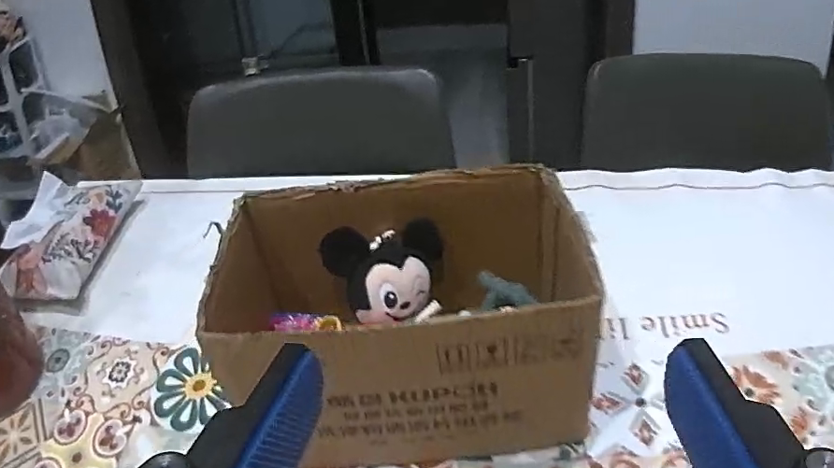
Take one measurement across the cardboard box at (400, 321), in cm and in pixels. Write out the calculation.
Physical size ≈ 20.4 cm
Opposite edges: (385, 181), (415, 462)
Apparent size = √((415 − 385)² + (462 − 181)²) = 283 px
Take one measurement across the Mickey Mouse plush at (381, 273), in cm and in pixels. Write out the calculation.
Physical size ≈ 7.4 cm
Opposite edges: (340, 278), (438, 267)
Apparent size = √((438 − 340)² + (278 − 267)²) = 99 px
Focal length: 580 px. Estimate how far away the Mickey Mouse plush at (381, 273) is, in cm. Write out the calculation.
Distance from the camera = focal length × physical size ÷ apparent size = 580 × 7.4 ÷ 99 = 43.4 cm
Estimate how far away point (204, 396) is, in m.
0.431
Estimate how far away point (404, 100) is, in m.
0.712
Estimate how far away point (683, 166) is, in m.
0.734
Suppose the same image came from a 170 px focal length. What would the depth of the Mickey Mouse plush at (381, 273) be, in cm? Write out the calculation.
Distance from the camera = focal length × physical size ÷ apparent size = 170 × 7.4 ÷ 99 = 12.7 cm
